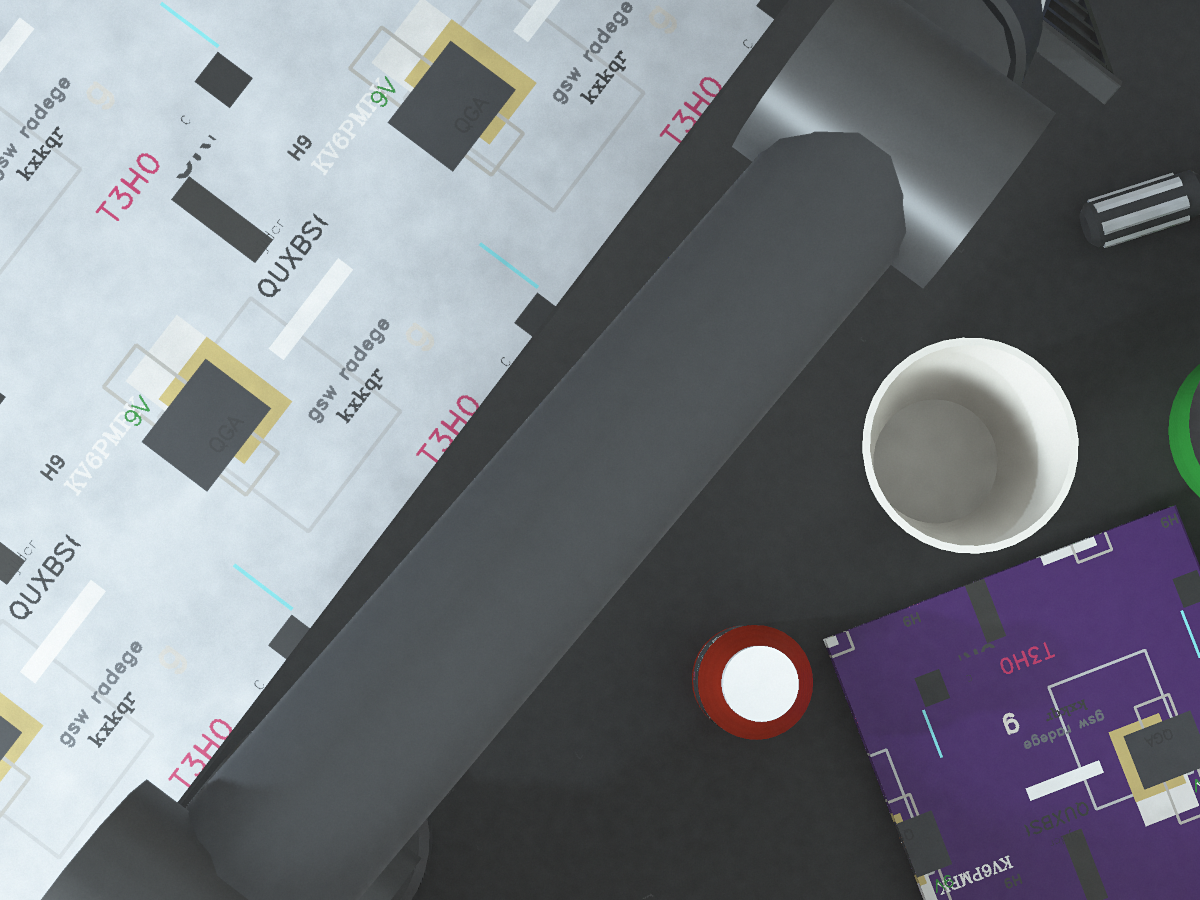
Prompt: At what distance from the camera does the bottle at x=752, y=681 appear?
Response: Approximately 107.9 cm.

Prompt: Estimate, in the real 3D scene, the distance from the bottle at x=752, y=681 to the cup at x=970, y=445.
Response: It comes to 17.0 cm.

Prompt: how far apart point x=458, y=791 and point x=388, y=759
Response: 41.0 cm or so.

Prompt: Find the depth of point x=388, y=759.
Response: It's 76.5 cm away.

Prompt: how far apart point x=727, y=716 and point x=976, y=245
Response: That's roughly 24.4 cm.

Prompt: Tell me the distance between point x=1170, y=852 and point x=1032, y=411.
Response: That's roughly 20.5 cm.

